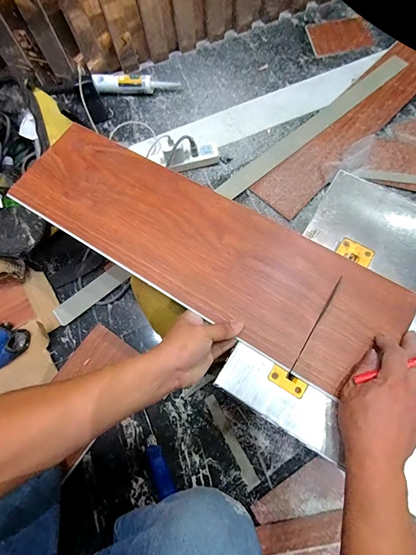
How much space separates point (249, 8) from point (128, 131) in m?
0.609

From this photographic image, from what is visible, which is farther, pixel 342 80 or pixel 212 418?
pixel 342 80

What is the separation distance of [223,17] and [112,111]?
0.502 m

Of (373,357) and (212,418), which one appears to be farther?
(212,418)

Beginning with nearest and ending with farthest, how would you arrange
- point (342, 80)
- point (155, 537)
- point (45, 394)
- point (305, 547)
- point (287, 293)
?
point (155, 537) < point (45, 394) < point (287, 293) < point (305, 547) < point (342, 80)

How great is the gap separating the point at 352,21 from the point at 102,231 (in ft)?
3.929

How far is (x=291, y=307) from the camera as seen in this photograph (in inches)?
17.20

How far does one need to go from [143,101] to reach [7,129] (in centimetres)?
43.3

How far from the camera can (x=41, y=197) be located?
21.51 inches

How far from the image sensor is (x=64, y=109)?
77.0 centimetres

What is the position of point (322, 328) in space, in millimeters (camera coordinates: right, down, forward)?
(157, 70, 424)

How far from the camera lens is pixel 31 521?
1.412 ft

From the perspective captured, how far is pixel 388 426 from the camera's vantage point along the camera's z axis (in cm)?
33.0

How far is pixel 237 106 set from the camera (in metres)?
0.965

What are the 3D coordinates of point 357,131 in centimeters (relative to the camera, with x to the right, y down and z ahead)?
(42.7, -41.7, 89.0)

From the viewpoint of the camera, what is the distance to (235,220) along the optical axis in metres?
0.494

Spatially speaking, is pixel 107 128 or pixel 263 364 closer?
pixel 263 364

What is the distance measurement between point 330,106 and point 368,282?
28.41 inches

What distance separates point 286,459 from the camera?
0.632 m

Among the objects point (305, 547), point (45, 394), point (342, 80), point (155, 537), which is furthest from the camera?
point (342, 80)

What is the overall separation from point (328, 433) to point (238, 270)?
241 mm

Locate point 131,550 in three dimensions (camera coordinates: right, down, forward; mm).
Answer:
(-75, 266, 303)

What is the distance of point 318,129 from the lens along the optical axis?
2.972 feet
